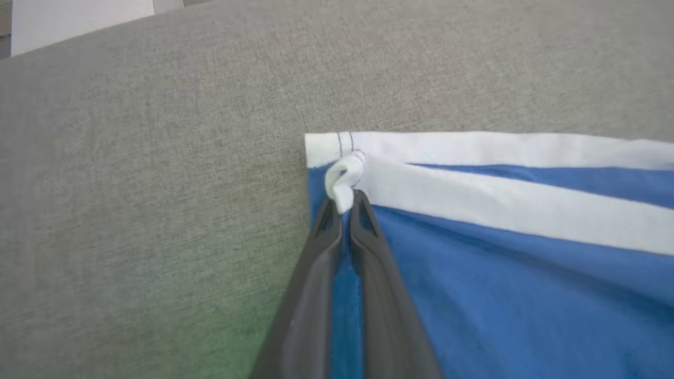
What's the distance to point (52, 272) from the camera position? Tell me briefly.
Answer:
3.5 inches, roughly.
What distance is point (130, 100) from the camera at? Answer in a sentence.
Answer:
Point (130, 100) sits about 4.4 inches away.
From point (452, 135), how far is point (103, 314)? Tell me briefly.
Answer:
Approximately 6.0 inches.
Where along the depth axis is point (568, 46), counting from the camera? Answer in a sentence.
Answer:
The depth is 5.1 inches.
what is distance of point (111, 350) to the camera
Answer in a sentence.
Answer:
Point (111, 350) sits about 3.3 inches away.
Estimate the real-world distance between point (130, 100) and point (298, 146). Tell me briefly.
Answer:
3.1 inches or so.
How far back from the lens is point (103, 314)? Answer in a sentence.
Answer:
I'd estimate 3.4 inches.
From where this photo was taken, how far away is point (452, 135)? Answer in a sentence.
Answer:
It's 4.4 inches away.
